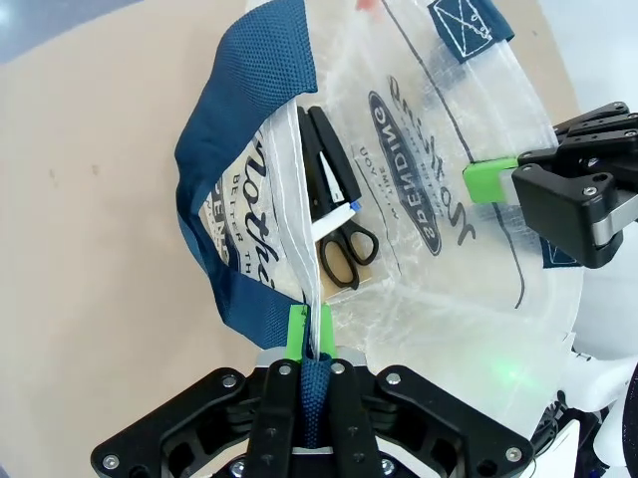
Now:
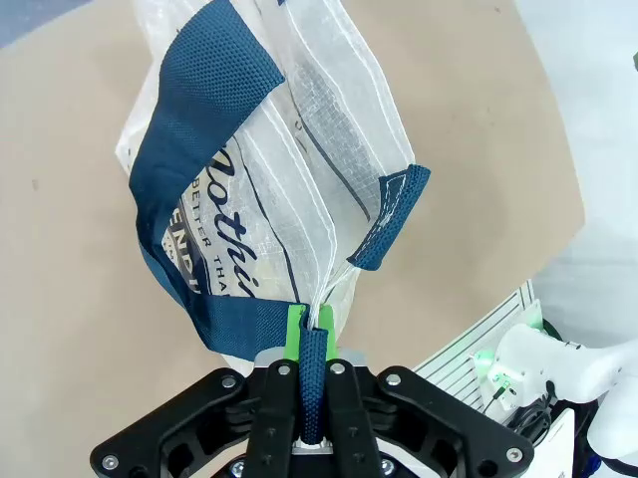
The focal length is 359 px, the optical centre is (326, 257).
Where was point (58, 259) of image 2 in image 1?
[115, 244]
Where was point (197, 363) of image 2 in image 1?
[247, 351]
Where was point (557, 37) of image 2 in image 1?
[588, 62]
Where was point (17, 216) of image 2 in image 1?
[73, 200]
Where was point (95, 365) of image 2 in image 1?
[145, 349]
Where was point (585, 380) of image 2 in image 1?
[594, 390]
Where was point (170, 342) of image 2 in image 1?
[223, 329]
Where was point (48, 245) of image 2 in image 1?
[106, 230]
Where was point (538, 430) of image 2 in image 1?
[545, 439]
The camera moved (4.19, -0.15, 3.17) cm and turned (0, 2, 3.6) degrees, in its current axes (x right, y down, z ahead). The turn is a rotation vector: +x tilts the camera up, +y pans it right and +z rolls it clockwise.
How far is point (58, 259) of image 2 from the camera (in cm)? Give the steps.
Match in image 1: (115, 244)
Lens distortion: too large to triangulate
Depth by eye ~ 31.3 cm
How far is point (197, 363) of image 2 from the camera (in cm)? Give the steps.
Match in image 1: (247, 351)
Lens distortion: too large to triangulate
Depth by eye ~ 36.6 cm
